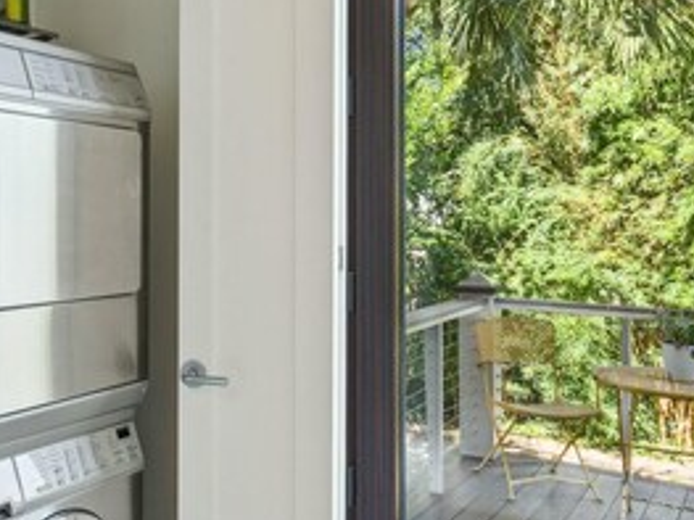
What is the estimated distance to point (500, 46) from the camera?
6.48ft

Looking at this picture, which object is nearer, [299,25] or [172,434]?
[299,25]

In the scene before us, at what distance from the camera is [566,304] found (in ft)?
6.41

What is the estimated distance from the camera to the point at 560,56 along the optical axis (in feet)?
6.30

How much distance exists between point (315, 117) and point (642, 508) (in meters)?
1.08

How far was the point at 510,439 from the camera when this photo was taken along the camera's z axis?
2.06m

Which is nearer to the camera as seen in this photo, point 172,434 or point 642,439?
point 642,439

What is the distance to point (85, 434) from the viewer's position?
186 centimetres

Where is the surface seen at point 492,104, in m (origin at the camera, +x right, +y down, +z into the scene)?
(0.32, -0.37, 1.99)

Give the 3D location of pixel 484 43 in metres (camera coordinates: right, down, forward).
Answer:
(0.30, -0.51, 1.99)

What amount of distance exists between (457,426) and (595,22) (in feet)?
3.22

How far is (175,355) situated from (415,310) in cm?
69

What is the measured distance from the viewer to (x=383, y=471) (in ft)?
6.89

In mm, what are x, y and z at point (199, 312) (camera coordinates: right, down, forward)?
(-358, 126, 1905)

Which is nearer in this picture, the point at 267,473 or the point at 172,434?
the point at 267,473

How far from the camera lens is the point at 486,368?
206cm

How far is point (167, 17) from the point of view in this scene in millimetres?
2268

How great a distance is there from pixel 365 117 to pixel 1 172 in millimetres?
929

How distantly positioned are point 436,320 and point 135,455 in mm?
820

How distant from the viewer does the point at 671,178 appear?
1842mm

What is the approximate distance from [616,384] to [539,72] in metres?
0.70
